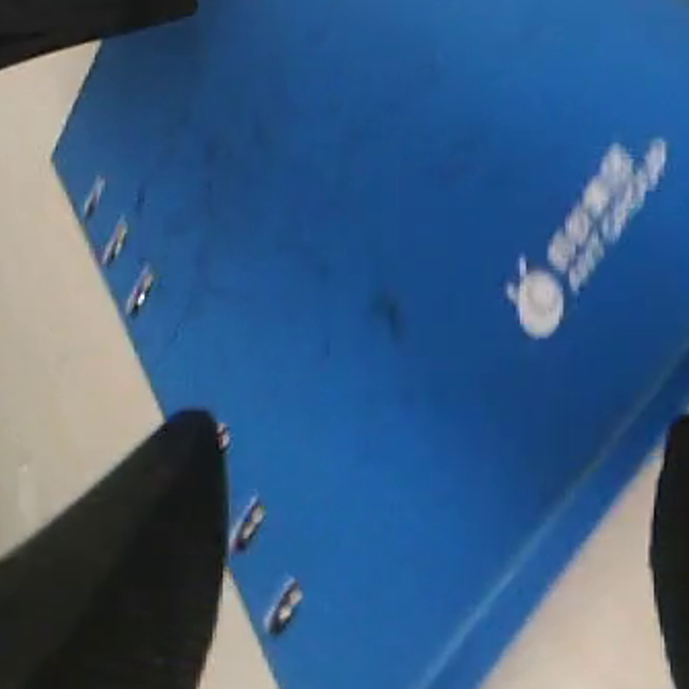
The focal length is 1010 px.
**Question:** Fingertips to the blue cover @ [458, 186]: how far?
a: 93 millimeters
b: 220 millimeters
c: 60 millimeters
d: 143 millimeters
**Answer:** c

